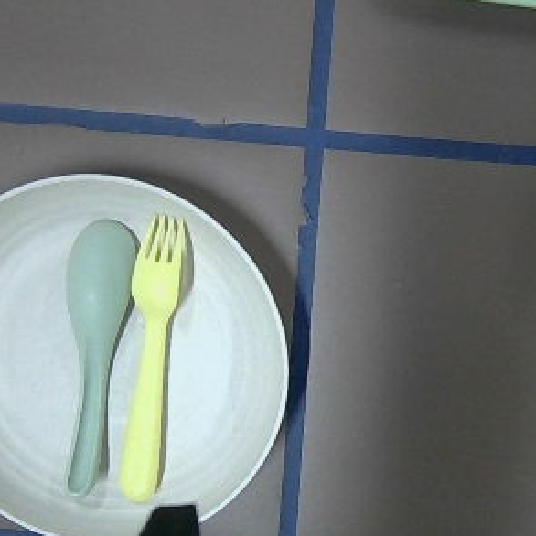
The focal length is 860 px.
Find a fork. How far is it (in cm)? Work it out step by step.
Location: (156, 278)
Opposite edges: (132, 499), (165, 216)
Size in pixels = √((165 − 132)² + (499 − 216)²) = 285 px
Real size ≈ 15.6 cm
Distance from the camera = focal length × real size ÷ size in pixels = 860 × 15.6 ÷ 285 = 47.1 cm
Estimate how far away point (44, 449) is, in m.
0.48
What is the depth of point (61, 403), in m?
0.48
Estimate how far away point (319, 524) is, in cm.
49.1
